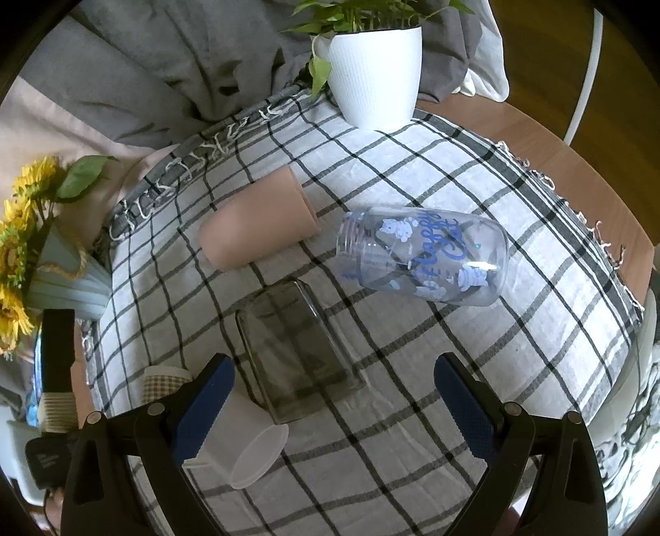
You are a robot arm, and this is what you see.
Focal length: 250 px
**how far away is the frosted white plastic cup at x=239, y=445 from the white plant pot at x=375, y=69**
about 0.376m

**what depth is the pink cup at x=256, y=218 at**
about 0.207m

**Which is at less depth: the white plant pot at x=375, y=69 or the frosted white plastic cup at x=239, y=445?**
the frosted white plastic cup

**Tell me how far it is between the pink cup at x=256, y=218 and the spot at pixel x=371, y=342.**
about 0.144m

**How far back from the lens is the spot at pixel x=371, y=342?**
about 0.204m

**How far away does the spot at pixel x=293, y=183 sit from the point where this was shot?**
about 0.197m

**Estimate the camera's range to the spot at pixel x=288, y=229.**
about 0.216m

